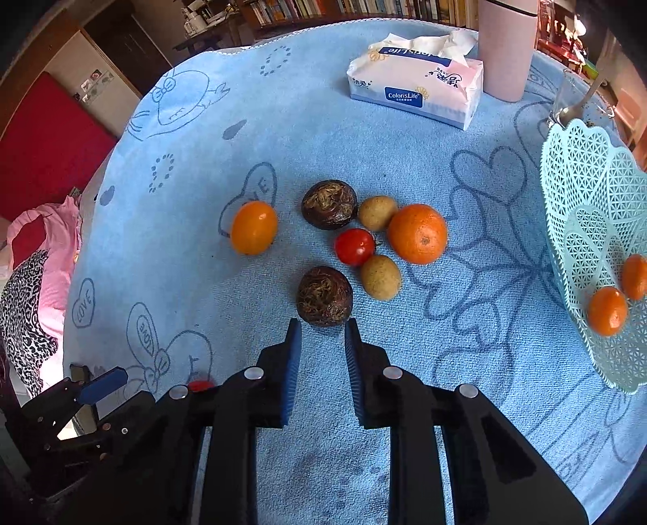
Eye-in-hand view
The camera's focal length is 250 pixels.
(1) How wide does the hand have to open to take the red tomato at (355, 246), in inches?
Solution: Edge to edge, the red tomato at (355, 246) spans 1.1 in.
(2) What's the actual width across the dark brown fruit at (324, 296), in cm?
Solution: The physical width of the dark brown fruit at (324, 296) comes out to 3.6 cm.
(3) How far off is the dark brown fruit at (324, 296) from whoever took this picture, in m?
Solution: The distance between the lens and the dark brown fruit at (324, 296) is 0.152 m.
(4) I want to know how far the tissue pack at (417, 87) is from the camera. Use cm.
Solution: Looking through the camera, the tissue pack at (417, 87) is about 16.6 cm away.
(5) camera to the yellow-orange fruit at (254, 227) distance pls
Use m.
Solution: Looking through the camera, the yellow-orange fruit at (254, 227) is about 0.179 m away.
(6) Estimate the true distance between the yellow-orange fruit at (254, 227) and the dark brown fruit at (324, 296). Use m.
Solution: The straight-line distance between the yellow-orange fruit at (254, 227) and the dark brown fruit at (324, 296) is 0.075 m.
